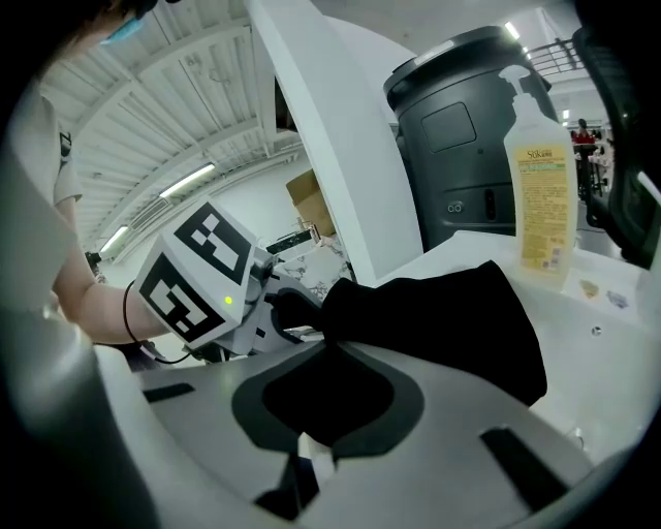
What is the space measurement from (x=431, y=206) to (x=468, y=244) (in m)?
0.274

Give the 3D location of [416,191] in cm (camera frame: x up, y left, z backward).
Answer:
(28.4, -32.1, -53.4)

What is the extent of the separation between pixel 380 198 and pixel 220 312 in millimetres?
508

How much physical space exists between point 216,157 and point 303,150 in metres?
1.967

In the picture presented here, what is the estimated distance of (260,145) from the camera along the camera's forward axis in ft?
8.661

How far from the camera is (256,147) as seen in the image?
265.5cm

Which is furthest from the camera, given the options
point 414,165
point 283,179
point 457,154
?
point 283,179

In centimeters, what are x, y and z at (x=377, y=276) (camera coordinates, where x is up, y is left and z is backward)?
(-4.1, -15.1, -53.1)

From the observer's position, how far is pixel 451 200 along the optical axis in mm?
425

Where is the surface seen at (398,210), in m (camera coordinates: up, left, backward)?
(0.186, -0.219, -0.497)

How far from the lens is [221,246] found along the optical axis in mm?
92

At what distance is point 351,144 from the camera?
0.402m

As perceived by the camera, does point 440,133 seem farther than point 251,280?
Yes

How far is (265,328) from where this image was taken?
121 mm

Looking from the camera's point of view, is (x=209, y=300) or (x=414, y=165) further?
(x=414, y=165)

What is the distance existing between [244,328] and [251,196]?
4.191m

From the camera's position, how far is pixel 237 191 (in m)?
3.273

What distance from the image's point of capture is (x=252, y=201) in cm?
342.7

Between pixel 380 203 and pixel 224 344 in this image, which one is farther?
pixel 380 203

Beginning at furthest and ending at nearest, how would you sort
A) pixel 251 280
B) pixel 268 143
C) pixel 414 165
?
1. pixel 268 143
2. pixel 414 165
3. pixel 251 280

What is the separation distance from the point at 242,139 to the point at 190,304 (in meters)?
3.579

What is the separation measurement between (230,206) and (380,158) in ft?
13.405

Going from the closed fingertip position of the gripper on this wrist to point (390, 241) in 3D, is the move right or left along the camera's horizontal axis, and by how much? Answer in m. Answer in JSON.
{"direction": "right", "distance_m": 0.202}

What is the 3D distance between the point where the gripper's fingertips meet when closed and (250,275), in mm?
81

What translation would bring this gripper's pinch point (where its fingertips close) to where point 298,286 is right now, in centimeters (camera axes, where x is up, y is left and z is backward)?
(2.5, 3.8, -8.8)

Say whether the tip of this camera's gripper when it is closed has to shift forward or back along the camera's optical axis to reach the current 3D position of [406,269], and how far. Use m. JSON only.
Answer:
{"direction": "forward", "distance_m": 0.201}

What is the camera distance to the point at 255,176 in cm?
330.6
